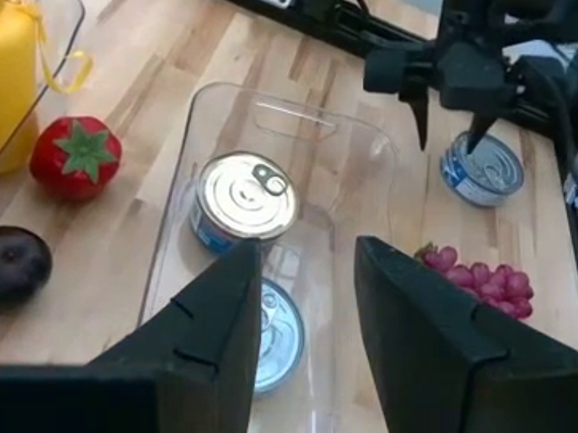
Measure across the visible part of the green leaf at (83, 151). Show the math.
Actual span: about 4.4 cm
Edge pixels: (54, 141), (113, 162)
Span in pixels = sqrt((113 - 54)^2 + (162 - 141)^2) = 63 px
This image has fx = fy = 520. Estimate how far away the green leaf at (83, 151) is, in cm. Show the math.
Distance = focal length * actual span / span in pixels = 520 * 4.4 / 63 = 36.3 cm
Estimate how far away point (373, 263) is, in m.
0.093
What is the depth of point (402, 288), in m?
0.081
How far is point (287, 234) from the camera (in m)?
0.463
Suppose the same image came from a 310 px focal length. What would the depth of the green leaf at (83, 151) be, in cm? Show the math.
Distance = focal length * actual span / span in pixels = 310 * 4.4 / 63 = 21.7 cm
